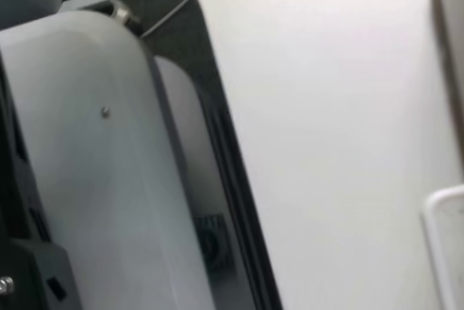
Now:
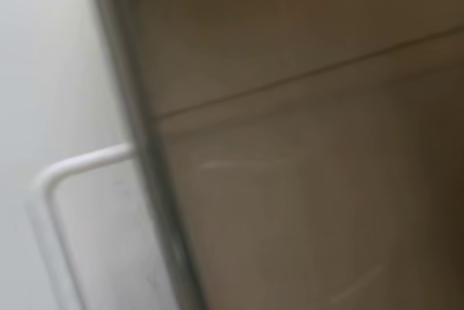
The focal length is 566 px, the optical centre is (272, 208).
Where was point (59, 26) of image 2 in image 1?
[409, 65]
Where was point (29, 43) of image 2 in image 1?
[386, 76]
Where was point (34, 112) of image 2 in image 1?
[382, 127]
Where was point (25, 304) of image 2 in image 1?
[358, 265]
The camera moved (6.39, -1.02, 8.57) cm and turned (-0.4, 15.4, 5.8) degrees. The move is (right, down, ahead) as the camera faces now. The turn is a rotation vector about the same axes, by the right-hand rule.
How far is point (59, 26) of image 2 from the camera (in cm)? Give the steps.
In image 1: (409, 65)
Lens distortion: small
With the camera's turn undone = (409, 65) rotated by (0.4, -15.4, -5.8) degrees = (240, 59)
Parallax in x = 240 - 59 = 181 px
Pixels from centre = 240 - 272 = -32 px
Depth = (focal length * move right - pixels from centre * move ahead) / parallax = (566 * 6.39 - (-32) * 8.57) / 181 = (3616.74 - (-274.24)) / 181 = 3890.98 / 181 = 21.5 cm
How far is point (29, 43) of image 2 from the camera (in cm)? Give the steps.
In image 1: (386, 76)
Lens distortion: small
With the camera's turn undone = (386, 76) rotated by (0.4, -15.4, -5.8) degrees = (219, 71)
Parallax in x = 219 - 29 = 190 px
Pixels from centre = 219 - 272 = -53 px
Depth = (focal length * move right - pixels from centre * move ahead) / parallax = (566 * 6.39 - (-53) * 8.57) / 190 = (3616.74 - (-454.21)) / 190 = 4070.95 / 190 = 21.4 cm
